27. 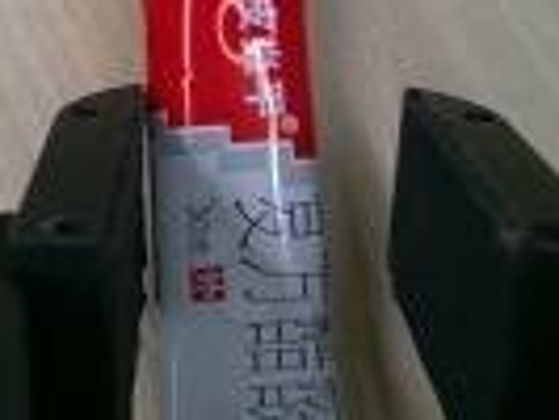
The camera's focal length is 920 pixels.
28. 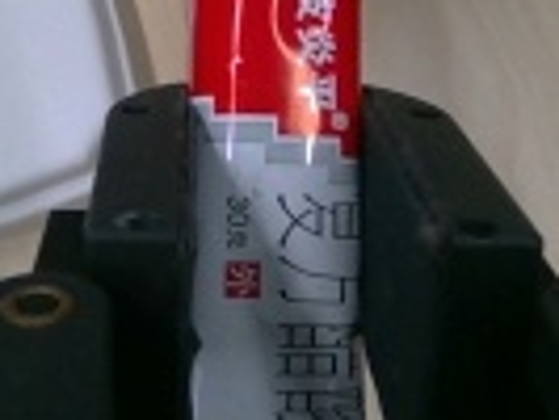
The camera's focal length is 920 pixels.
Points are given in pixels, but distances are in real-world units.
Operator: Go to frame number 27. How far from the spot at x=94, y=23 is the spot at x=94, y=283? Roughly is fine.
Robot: ~0.06 metres
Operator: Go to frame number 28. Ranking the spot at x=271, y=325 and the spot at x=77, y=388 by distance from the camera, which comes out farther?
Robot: the spot at x=271, y=325
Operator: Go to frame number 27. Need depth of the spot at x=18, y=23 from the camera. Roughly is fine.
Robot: ~0.12 metres
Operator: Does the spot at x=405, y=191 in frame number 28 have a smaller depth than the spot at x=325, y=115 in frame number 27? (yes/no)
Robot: yes
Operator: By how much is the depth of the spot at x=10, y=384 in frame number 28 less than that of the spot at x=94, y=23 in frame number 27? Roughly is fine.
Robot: 0.06 metres
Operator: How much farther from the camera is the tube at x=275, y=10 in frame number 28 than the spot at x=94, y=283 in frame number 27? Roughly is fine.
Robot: 0.03 metres
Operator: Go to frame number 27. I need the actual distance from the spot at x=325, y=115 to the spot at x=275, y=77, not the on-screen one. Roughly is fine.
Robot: ~0.02 metres
